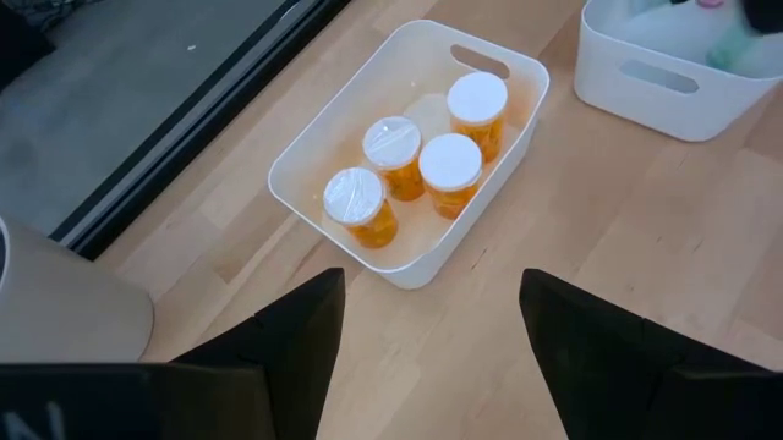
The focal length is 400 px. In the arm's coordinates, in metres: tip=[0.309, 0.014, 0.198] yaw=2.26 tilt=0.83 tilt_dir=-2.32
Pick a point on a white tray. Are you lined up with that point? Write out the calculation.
White tray: pixel (400, 83)
Where the gripper would land, going straight down: (453, 378)
Offset right in the picture ~ -0.030 m
Offset up in the picture ~ 0.256 m
Picture right, in the arm's axes = (cos(yaw), sin(yaw)) = (cos(2.26), sin(2.26)) = (-0.636, 0.772)
Picture up, in the arm's axes = (-sin(yaw), cos(yaw)) = (-0.772, -0.636)
Move = offset right * picture right + offset up * picture up = -0.030 * (-0.636, 0.772) + 0.256 * (-0.772, -0.636) = (-0.179, -0.186) m
Target = tip + move = (0.309, 0.014) + (-0.179, -0.186) = (0.130, -0.172) m
Length of the move = sqrt((-0.179)**2 + (-0.186)**2) = 0.258 m
Lined up (within 0.02 m)? 0.258 >= 0.02, so no
